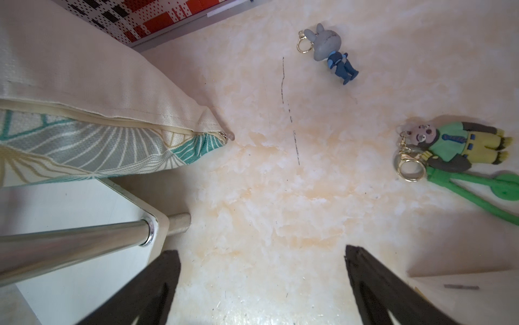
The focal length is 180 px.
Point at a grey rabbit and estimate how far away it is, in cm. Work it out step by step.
Pixel: (325, 39)
Endpoints: (316, 28), (346, 83)
Span in the image = sqrt((346 - 316)^2 + (83 - 28)^2) = 63 px
Actual span: about 8.0 cm
Depth = focal length * actual span / span in the image = 180 * 8.0 / 63 = 22.9 cm
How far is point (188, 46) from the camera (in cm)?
33.3
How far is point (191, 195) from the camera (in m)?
0.279
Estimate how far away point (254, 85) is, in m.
0.271
